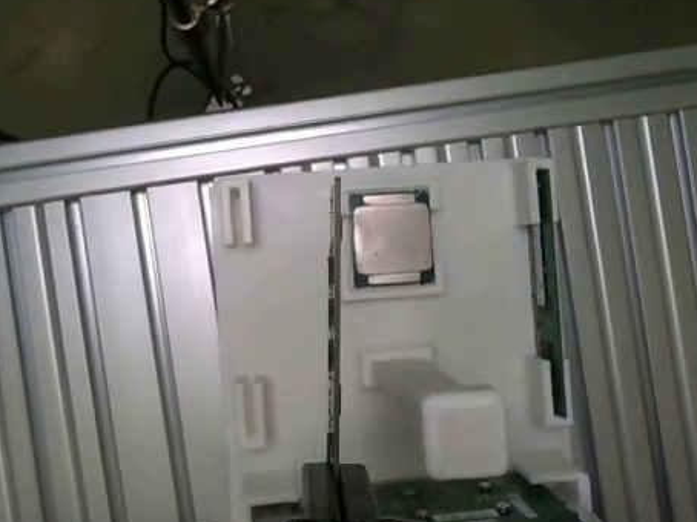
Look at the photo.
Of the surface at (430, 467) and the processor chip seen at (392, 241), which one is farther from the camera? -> The processor chip seen at (392, 241).
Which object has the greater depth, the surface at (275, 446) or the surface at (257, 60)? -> The surface at (257, 60).
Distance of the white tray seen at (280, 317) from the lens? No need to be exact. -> 342 millimetres.
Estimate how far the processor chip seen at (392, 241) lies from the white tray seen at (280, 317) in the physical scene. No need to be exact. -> 76 millimetres.
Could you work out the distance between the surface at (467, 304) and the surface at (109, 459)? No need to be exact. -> 225 millimetres.
